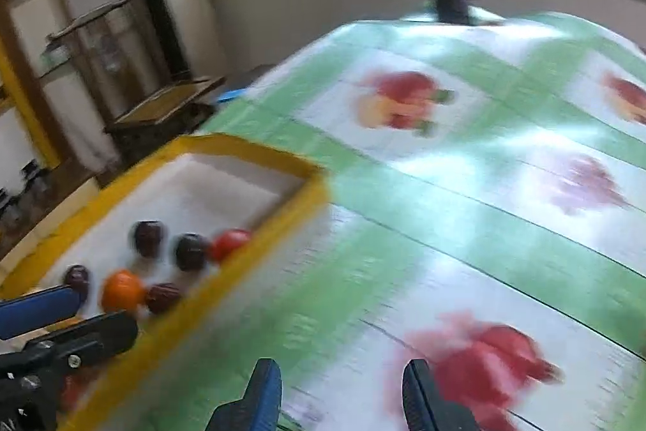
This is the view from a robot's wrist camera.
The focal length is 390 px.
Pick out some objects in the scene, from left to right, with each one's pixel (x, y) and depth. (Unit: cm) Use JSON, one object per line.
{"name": "dark red fruit", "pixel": [147, 237], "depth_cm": 27.3}
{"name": "dark red fruit", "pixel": [159, 298], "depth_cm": 24.2}
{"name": "dark red fruit", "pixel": [191, 250], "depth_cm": 25.9}
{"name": "red tomato", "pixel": [230, 240], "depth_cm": 24.6}

